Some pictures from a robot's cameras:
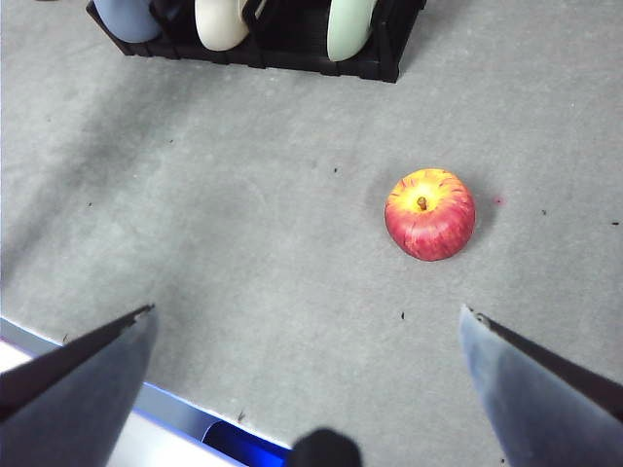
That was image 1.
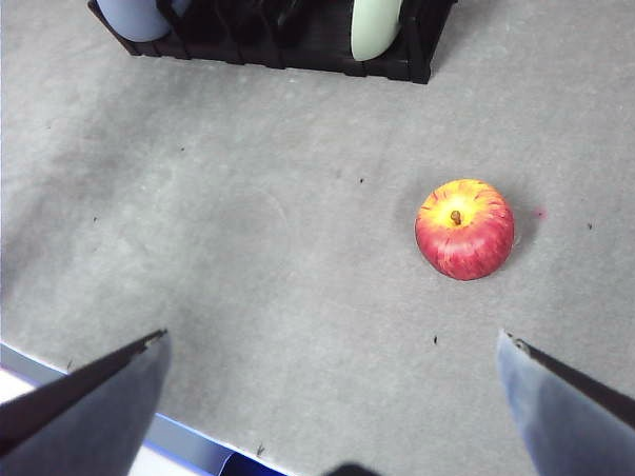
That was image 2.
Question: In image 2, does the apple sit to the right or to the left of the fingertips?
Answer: right

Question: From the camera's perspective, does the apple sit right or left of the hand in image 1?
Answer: right

